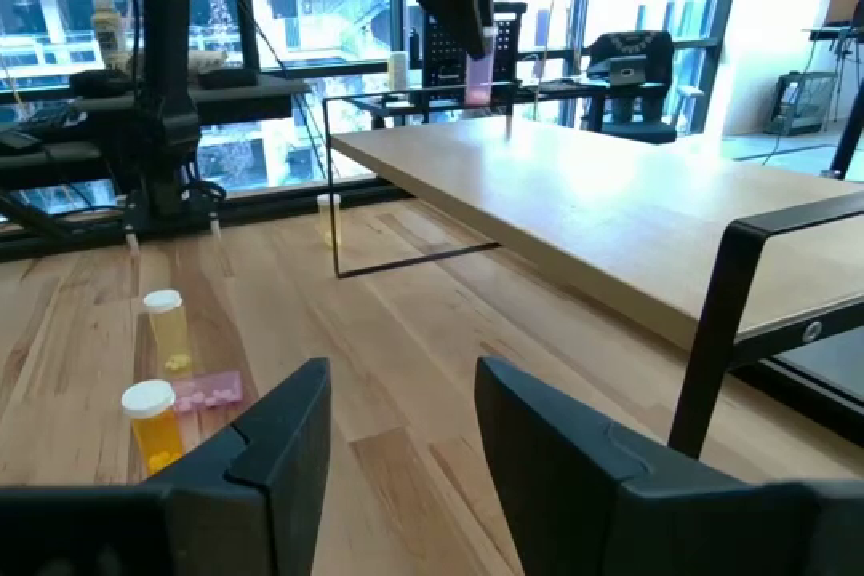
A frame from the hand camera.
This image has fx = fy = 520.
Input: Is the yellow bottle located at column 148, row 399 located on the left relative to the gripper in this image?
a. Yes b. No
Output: a.
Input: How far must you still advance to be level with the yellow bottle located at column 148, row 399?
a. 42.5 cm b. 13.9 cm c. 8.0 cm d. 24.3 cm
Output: b.
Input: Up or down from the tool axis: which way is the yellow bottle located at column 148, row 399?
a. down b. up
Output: a.
